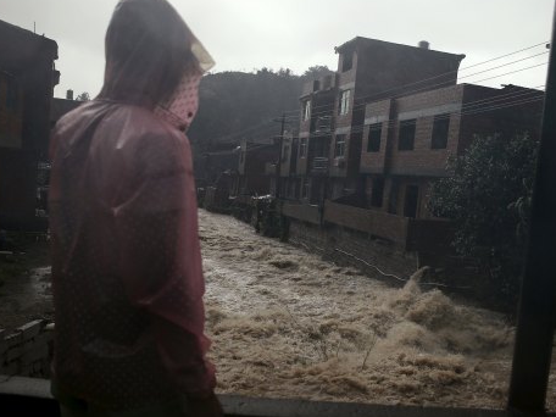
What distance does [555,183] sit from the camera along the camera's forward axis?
170cm

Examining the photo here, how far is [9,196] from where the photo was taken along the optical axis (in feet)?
69.7

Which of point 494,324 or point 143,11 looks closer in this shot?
point 143,11

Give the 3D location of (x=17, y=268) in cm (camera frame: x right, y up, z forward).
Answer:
(-763, -178, 1492)

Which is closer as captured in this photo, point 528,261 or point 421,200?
point 528,261

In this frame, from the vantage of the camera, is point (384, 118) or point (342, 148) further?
point (342, 148)

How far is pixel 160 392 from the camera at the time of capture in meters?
1.41

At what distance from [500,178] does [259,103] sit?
2775 inches

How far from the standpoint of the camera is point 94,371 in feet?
4.67

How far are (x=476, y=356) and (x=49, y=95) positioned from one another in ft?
65.8

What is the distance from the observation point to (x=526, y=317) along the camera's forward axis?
1736 millimetres

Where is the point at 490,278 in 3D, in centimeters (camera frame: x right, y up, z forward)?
(585, -192, 1340)

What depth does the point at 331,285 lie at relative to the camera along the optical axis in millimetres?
17201

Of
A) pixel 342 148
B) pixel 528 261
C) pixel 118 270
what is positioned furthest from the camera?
pixel 342 148

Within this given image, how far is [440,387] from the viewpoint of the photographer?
338 inches

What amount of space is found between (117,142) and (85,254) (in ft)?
1.10

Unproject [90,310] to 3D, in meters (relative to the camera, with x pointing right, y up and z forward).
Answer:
(-0.53, -0.29, 1.43)

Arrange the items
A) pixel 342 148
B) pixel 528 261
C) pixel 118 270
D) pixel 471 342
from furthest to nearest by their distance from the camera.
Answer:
pixel 342 148, pixel 471 342, pixel 528 261, pixel 118 270

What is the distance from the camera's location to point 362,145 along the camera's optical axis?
28487mm

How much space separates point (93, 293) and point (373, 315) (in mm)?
12464

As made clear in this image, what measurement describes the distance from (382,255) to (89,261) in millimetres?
16374

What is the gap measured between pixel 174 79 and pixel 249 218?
34927mm

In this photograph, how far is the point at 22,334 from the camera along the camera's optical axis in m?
6.41
